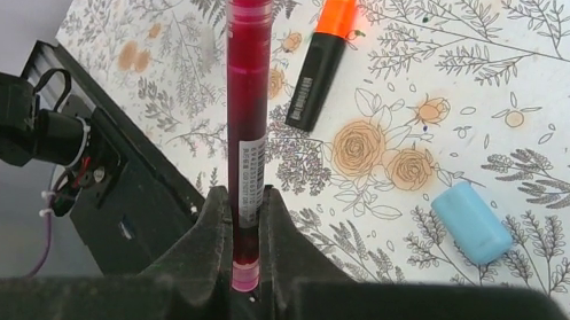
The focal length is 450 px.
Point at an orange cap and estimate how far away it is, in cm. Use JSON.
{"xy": [338, 10], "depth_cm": 33.1}
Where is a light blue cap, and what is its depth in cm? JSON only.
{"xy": [478, 232], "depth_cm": 22.7}
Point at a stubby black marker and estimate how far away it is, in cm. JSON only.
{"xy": [328, 41], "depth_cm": 33.0}
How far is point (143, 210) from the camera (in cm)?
45.8
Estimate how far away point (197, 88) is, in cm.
44.6
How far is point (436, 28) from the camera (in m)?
0.29
